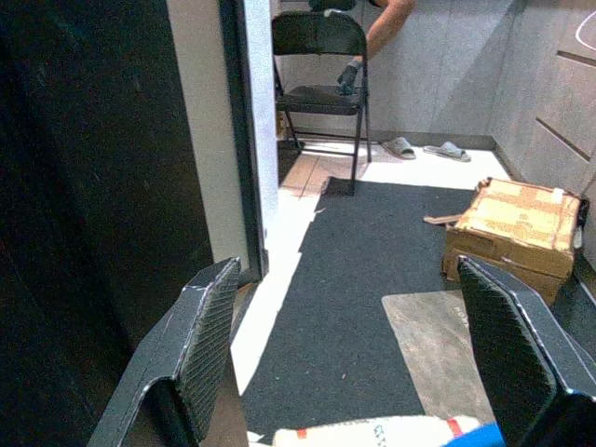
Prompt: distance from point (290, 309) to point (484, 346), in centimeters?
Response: 98

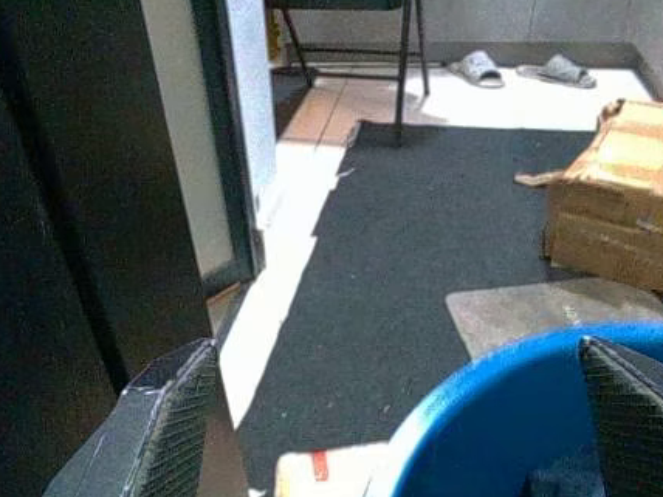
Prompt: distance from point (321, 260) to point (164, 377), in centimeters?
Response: 116

